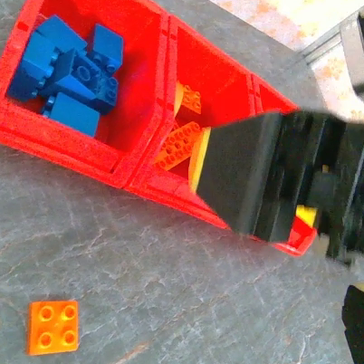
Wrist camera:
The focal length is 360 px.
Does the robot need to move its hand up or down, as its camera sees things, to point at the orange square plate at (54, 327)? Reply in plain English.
To point straight at the orange square plate at (54, 327), the robot's hand shifts in its camera picture down.
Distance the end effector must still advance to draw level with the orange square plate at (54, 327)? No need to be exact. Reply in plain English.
The fingertips would draw level with the orange square plate at (54, 327) after a forward move of 10 centimetres.
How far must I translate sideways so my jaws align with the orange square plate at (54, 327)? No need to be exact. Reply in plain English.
Taken left-right from the claw, the orange square plate at (54, 327) is located 7 centimetres left.
